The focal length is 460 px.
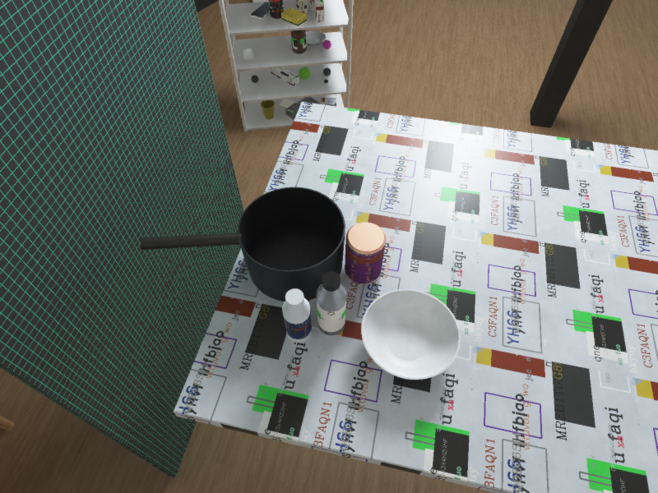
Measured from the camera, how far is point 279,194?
92.1 centimetres

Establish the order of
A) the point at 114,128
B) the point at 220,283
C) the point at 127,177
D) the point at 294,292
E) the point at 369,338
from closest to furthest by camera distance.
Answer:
the point at 294,292, the point at 369,338, the point at 114,128, the point at 127,177, the point at 220,283

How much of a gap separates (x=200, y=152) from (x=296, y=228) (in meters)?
0.46

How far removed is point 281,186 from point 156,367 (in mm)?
615

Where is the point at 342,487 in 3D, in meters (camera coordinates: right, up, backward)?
(0.044, -0.788, -1.507)

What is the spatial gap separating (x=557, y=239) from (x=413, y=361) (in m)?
0.43

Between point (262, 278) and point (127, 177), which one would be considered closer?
point (262, 278)

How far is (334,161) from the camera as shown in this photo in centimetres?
112.1

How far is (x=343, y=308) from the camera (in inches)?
31.05

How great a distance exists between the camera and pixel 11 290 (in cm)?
71.7

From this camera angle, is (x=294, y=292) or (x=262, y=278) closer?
(x=294, y=292)

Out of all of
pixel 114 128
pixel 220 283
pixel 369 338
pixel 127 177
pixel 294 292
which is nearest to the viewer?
pixel 294 292

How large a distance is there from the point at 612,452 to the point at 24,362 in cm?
96.8

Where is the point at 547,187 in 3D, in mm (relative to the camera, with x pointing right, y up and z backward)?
(504, 136, -1067)

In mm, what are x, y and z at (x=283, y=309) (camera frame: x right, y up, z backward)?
(-77, -106, -779)

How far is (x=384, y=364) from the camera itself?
79.6 cm

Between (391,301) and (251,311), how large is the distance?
26.6cm

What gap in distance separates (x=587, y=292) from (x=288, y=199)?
618 millimetres

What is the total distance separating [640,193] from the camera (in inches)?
41.52

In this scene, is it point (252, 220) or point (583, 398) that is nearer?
point (583, 398)

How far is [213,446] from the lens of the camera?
5.195ft

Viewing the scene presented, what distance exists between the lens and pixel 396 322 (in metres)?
0.86

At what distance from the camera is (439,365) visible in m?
0.79
